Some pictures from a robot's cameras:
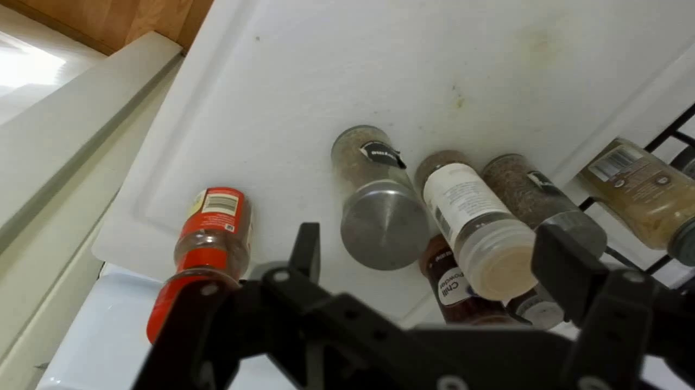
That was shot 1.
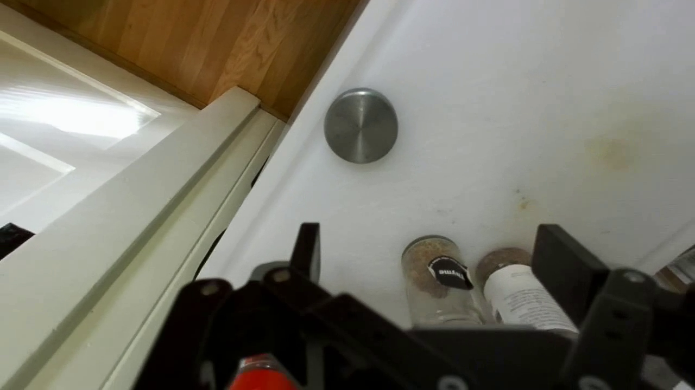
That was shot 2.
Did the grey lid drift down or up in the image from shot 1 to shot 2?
up

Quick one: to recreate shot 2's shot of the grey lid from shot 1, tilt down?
yes

